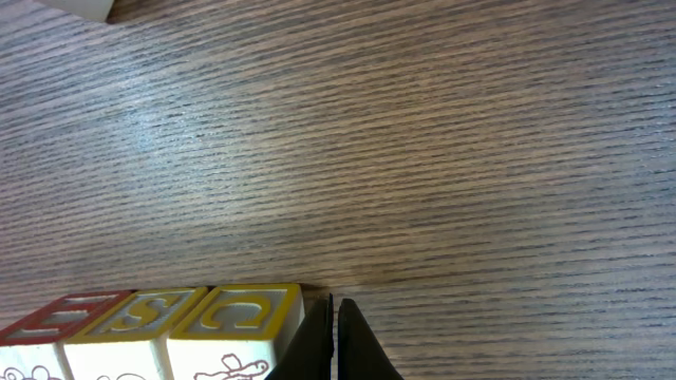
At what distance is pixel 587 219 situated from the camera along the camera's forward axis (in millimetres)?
95

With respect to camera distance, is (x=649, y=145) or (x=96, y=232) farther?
(x=96, y=232)

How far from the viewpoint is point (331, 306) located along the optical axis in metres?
0.11

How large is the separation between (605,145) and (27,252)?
191 millimetres

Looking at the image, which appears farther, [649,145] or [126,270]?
[126,270]

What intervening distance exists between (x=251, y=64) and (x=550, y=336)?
121mm

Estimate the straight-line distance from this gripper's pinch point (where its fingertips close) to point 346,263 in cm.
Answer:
1.8

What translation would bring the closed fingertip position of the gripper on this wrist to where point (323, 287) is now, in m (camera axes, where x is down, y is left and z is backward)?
(-0.003, 0.003, -0.016)

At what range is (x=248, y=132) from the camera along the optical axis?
10.3cm

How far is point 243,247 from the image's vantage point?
0.366ft

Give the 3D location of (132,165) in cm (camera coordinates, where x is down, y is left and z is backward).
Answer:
(-0.8, 6.6, -11.1)

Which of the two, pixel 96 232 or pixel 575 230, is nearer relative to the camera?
pixel 575 230

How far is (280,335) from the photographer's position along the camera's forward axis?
3.48 inches

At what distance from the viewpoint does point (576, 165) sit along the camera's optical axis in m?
0.09

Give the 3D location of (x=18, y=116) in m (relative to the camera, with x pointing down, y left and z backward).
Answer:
(-0.024, 0.106, -0.114)

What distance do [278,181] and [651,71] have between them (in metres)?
0.10

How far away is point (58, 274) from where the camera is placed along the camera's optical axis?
0.411ft

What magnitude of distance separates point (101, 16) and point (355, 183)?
0.09m

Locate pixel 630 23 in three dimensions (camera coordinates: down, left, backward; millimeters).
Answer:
(-41, -73, -84)

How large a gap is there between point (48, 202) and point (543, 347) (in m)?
0.17

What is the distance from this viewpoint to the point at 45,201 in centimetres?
11.9

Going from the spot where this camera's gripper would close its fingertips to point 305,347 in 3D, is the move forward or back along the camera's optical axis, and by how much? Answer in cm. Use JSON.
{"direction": "back", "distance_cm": 3.0}

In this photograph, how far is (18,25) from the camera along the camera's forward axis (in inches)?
4.20

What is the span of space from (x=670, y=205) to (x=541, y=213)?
0.03 metres

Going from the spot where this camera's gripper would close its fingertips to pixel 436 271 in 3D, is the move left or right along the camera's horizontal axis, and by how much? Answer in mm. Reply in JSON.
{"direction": "right", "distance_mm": 31}
